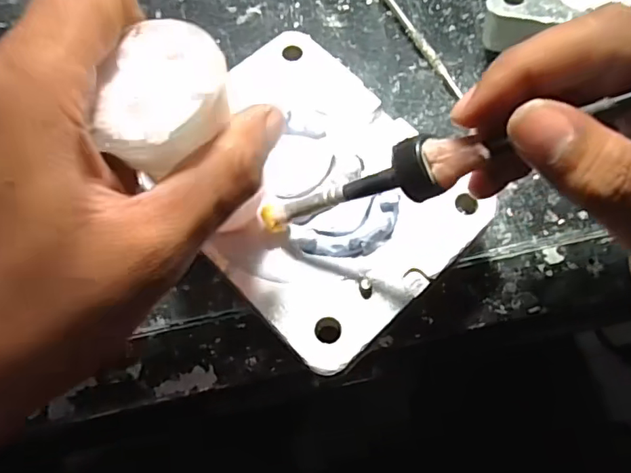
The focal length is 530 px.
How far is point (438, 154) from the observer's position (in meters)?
0.17

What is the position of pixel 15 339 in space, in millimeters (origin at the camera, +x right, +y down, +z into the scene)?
(-69, 24, 129)

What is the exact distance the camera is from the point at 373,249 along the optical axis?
22.4cm

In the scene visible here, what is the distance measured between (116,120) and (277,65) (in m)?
0.13

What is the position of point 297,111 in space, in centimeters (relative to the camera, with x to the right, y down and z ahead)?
(-0.8, -5.9, 25.3)

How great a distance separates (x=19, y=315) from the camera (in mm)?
128

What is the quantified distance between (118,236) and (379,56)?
0.21 meters

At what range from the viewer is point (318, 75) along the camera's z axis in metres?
0.26

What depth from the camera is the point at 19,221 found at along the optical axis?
12.7 centimetres

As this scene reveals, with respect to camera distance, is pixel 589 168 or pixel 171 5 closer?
pixel 589 168

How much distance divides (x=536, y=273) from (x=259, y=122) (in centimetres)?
16.4

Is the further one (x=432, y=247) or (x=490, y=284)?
(x=490, y=284)

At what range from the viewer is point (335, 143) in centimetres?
24.6

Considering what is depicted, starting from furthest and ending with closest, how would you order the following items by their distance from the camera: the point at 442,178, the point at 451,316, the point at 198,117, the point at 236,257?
the point at 451,316
the point at 236,257
the point at 442,178
the point at 198,117

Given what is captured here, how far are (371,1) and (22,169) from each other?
24.8cm

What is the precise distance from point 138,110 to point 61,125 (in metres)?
0.02

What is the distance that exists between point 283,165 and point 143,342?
10.5 cm

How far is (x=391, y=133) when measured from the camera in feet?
0.80

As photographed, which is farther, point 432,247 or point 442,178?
point 432,247

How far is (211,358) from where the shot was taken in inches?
9.79

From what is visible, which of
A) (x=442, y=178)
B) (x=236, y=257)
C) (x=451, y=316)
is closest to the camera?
(x=442, y=178)

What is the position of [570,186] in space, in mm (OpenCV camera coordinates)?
(69, -14, 140)

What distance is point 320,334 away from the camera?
21.1 cm
